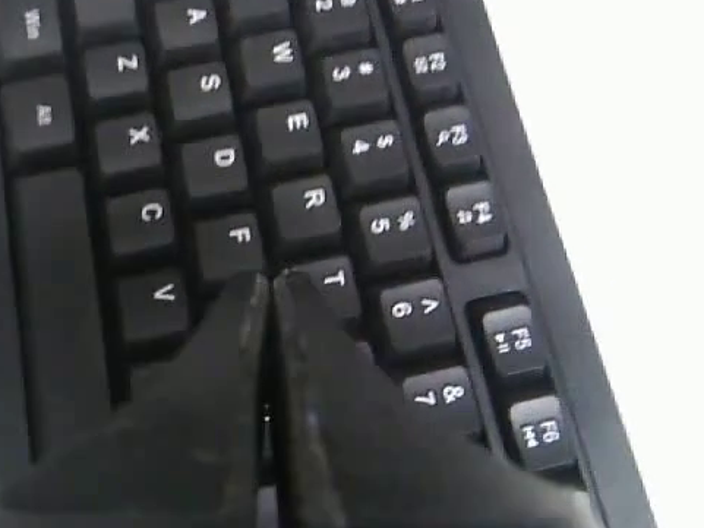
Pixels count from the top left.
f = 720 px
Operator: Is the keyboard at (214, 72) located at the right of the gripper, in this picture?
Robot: no
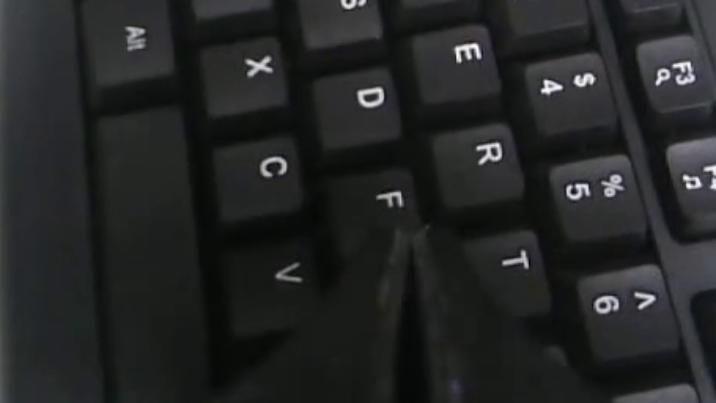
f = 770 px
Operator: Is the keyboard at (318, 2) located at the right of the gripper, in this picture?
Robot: no
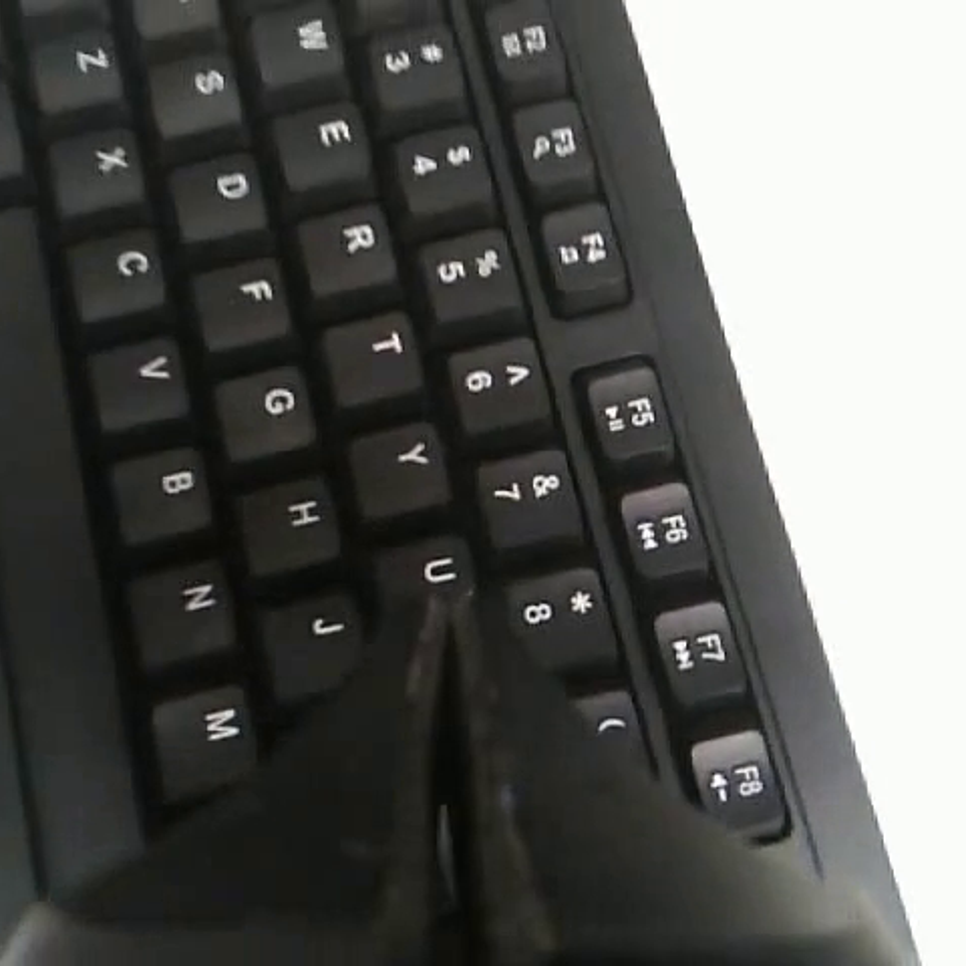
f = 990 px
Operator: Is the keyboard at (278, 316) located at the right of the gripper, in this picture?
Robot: no
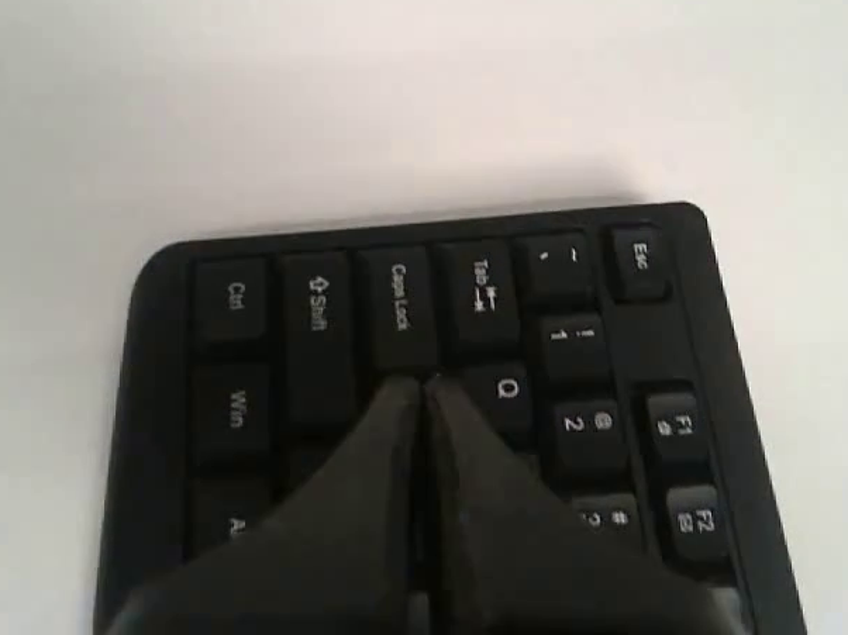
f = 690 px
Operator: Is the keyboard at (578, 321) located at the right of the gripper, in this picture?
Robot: yes
